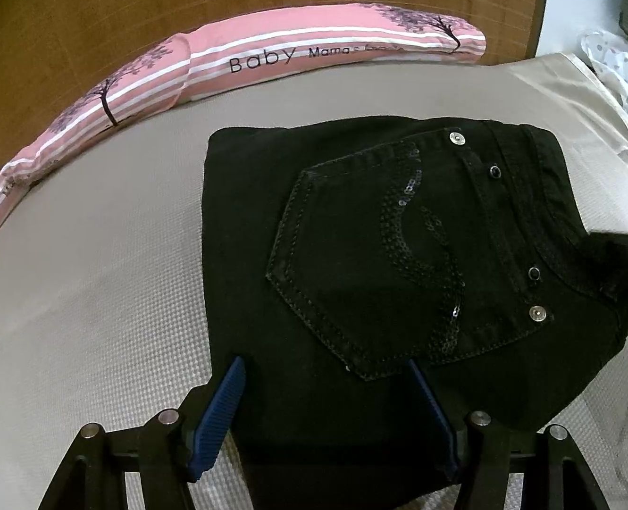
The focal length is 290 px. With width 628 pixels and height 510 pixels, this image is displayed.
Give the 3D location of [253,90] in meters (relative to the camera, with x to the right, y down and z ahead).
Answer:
(-0.087, -0.234, 0.357)

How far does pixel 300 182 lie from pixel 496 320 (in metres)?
0.111

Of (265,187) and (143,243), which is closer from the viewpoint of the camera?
(265,187)

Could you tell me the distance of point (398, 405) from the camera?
0.095 m

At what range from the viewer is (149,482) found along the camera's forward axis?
0.042 meters

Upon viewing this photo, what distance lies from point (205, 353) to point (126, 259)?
11.1cm

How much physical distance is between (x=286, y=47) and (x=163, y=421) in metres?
0.441

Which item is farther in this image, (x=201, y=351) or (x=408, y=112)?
(x=408, y=112)

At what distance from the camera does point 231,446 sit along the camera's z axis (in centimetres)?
11.1

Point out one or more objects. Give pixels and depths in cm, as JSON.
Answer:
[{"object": "pink pillow", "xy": [313, 53], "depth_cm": 35.4}]

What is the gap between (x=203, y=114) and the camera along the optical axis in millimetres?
327

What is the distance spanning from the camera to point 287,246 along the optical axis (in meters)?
0.126

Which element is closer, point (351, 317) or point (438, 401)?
point (438, 401)

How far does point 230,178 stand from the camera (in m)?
0.143

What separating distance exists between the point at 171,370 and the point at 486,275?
0.168 meters

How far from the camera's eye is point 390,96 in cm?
31.3

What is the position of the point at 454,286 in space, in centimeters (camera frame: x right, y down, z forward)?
(6.0, 1.3, 11.3)

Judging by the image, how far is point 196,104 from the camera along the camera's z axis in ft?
1.157
